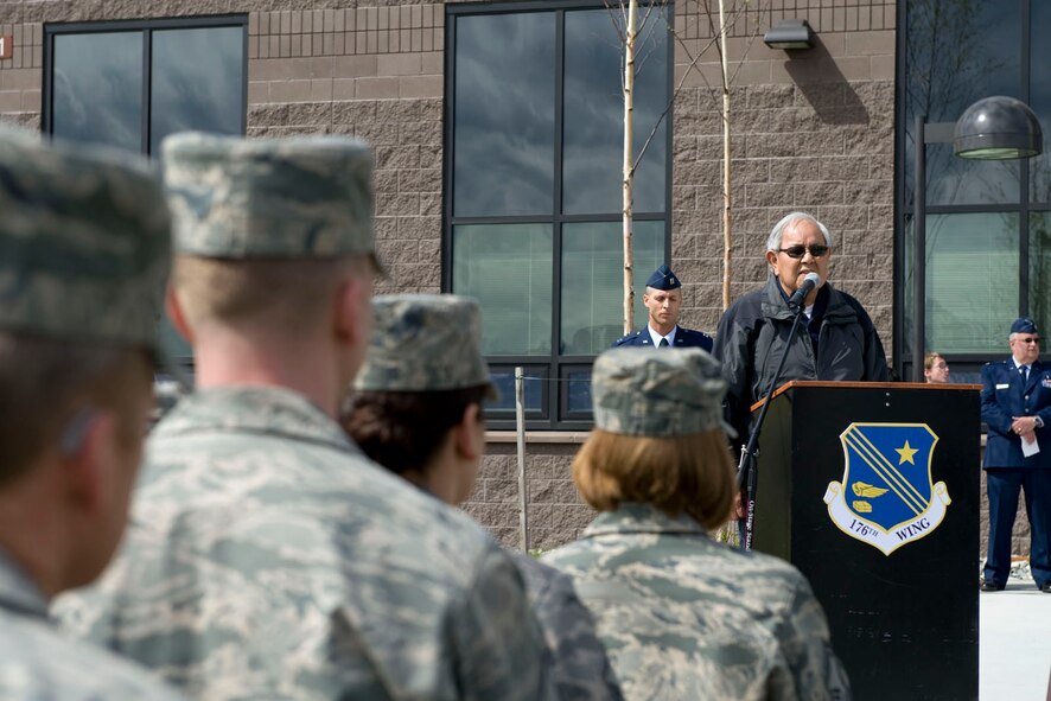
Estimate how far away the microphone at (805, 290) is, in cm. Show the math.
Opposite edges: (817, 273), (790, 309)
Physical size across the line of sight ≈ 17.9 cm
Apparent size = √((817 - 790)² + (309 - 273)²) = 45 px
Focal length ≈ 1640 px
Distance from the camera = focal length · physical size / apparent size = 1640 · 17.9 / 45 = 652.4 cm
